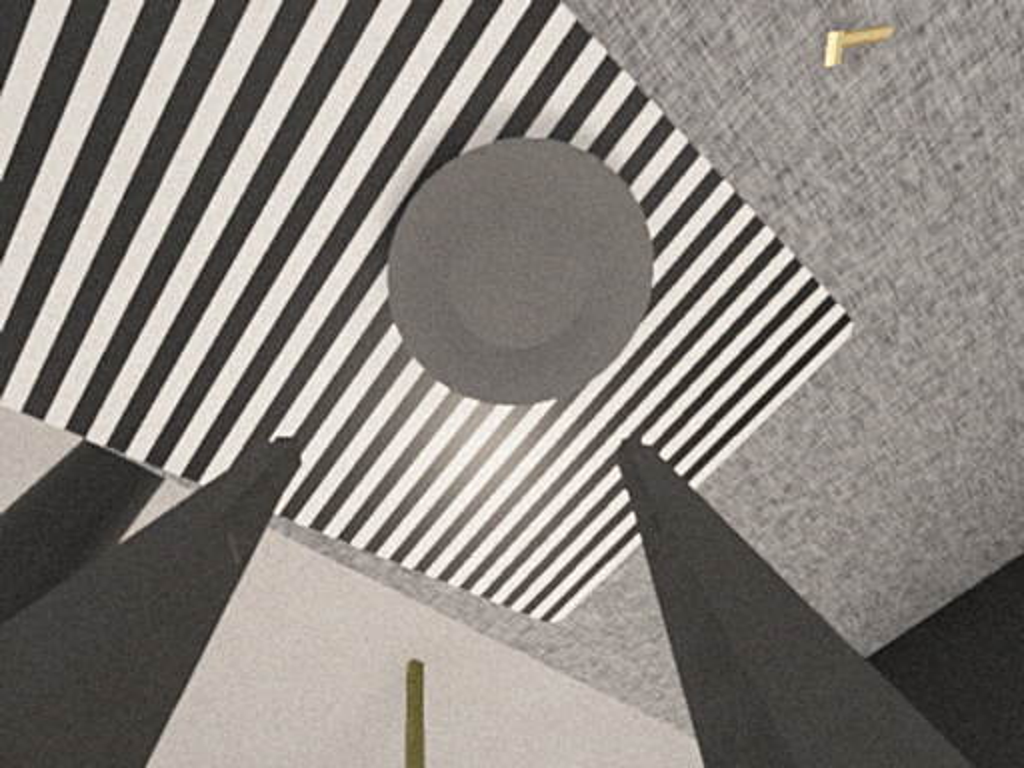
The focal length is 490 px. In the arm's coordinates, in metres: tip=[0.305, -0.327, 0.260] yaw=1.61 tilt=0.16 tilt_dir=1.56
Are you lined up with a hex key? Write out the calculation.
Hex key: pixel (855, 39)
Where the gripper would land: (435, 264)
Offset right in the picture ≈ 0.237 m
Offset up in the picture ≈ 0.117 m
Picture right, in the arm's axes = (cos(yaw), sin(yaw)) = (cos(1.61), sin(1.61)) = (-0.039, 0.999)
Picture up, in the arm's axes = (-sin(yaw), cos(yaw)) = (-0.999, -0.039)
Move = offset right * picture right + offset up * picture up = 0.237 * (-0.039, 0.999) + 0.117 * (-0.999, -0.039) = (-0.126, 0.232) m
New position = tip + move = (0.305, -0.327) + (-0.126, 0.232) = (0.179, -0.095) m
Distance to move = sqrt((-0.126)^2 + 0.232^2) = 0.264 m
Lined up (within 0.02 m)? 0.264 >= 0.02, so no
